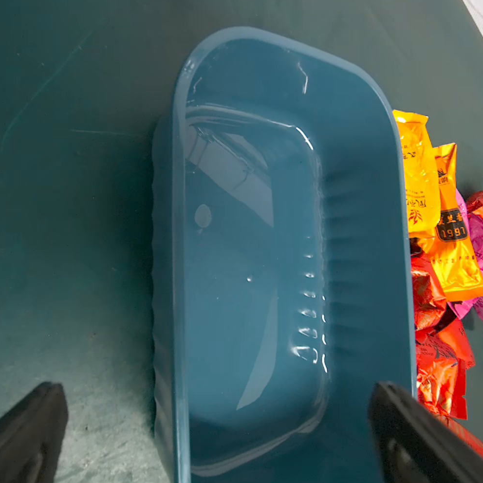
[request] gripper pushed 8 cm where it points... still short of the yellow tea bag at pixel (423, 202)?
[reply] Yes
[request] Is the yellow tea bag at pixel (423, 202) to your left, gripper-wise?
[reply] No
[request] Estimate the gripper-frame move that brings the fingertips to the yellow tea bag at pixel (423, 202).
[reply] 17.0 cm right, then 2.2 cm down, then 18.7 cm forward
